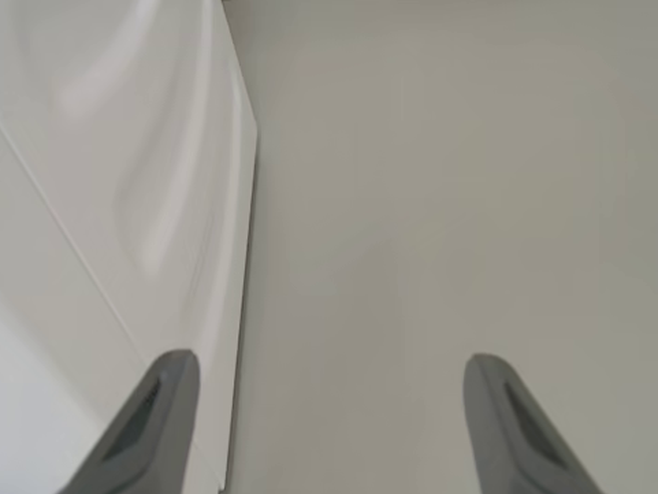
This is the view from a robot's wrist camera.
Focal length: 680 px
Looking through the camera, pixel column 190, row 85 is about 44.6 centimeters away.
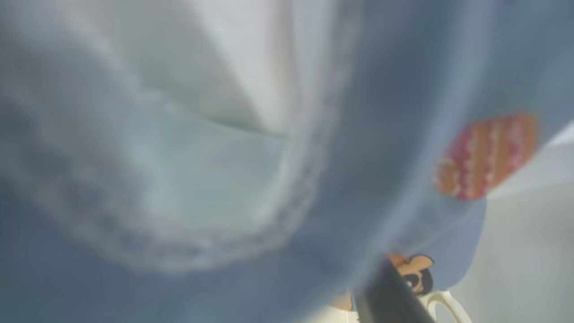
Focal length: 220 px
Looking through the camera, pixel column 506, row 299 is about 31.0 centimeters away.
